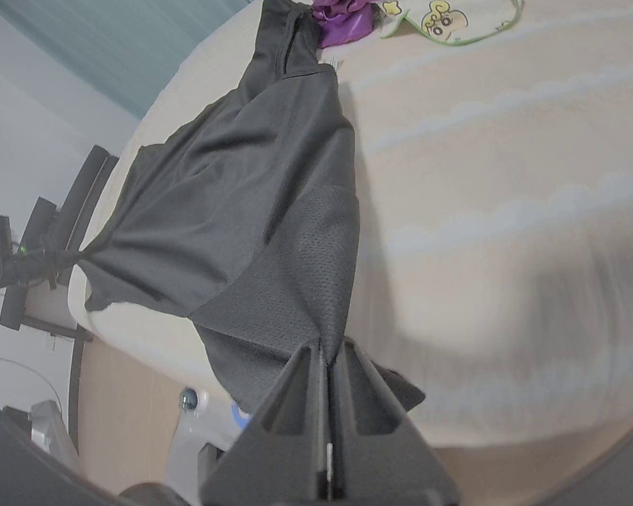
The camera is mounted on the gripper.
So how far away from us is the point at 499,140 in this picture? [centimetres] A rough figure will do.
11 centimetres

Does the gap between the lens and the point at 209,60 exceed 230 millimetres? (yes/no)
Yes

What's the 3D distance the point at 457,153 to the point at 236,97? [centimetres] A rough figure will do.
27 centimetres

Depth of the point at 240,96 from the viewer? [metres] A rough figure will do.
0.25 metres

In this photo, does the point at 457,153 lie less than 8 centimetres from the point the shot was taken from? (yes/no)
No

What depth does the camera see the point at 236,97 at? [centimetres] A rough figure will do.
26 centimetres

